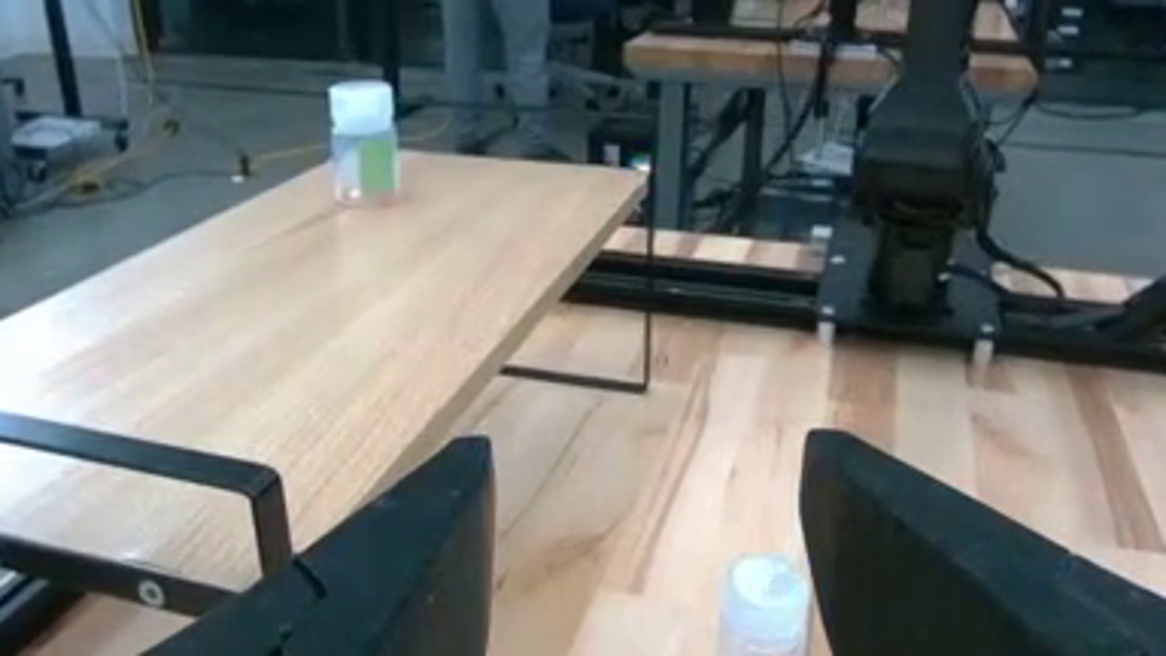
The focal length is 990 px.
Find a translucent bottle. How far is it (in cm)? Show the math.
Pixel: (368, 174)
Edges: (362, 82), (367, 204)
Size in the image = sqrt((367 - 362)^2 + (204 - 82)^2) = 122 px
Physical size ≈ 6.3 cm
Depth = focal length * physical size / size in the image = 990 * 6.3 / 122 = 51.1 cm
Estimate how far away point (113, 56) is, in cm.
441.7
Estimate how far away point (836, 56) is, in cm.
186.2
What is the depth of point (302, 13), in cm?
458.8
